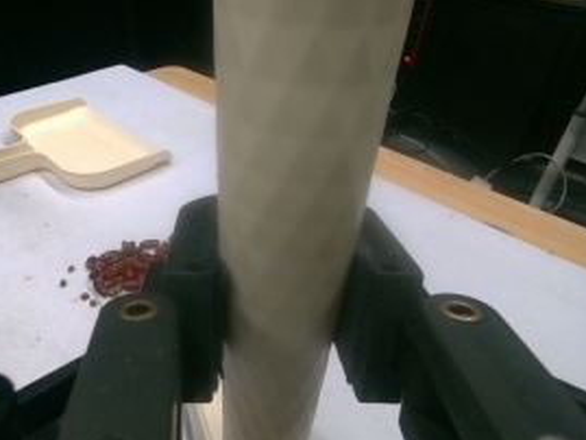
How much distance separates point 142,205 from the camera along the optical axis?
1.320 feet

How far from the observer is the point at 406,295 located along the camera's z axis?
0.079 metres

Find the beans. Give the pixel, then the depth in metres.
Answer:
(125, 266), 0.335 metres

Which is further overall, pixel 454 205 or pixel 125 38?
pixel 125 38

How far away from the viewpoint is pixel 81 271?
0.330 m

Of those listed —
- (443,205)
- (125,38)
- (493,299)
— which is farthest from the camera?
(125,38)

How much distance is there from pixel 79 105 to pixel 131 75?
0.133m

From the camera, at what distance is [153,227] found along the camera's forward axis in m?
0.380

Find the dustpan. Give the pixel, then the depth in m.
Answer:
(70, 140), 0.484 m

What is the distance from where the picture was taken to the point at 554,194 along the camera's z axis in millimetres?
1598

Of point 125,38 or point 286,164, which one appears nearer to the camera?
point 286,164

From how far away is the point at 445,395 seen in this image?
0.209 ft

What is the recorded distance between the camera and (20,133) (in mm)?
474

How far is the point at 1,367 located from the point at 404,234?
0.311 meters

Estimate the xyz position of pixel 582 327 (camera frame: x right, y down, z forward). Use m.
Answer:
(0.193, 0.073, 0.343)

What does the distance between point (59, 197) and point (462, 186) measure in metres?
0.401

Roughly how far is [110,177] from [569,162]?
151.6cm

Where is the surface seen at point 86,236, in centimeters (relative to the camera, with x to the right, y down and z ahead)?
(-16.5, 1.3, 36.1)

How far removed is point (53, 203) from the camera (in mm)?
389
